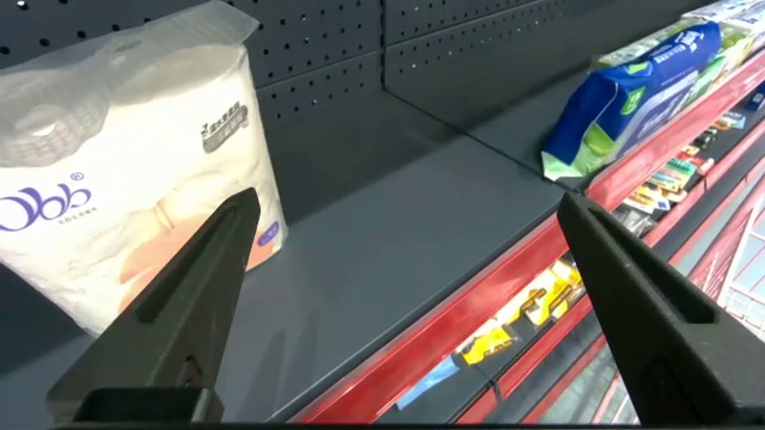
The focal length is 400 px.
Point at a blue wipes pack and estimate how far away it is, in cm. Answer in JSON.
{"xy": [640, 102], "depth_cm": 32.6}
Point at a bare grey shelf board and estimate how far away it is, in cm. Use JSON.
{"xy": [395, 203], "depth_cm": 36.8}
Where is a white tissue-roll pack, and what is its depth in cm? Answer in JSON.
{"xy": [121, 179], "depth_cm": 20.7}
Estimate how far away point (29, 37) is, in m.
0.316
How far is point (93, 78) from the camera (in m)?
0.200
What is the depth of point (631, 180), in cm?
41.4
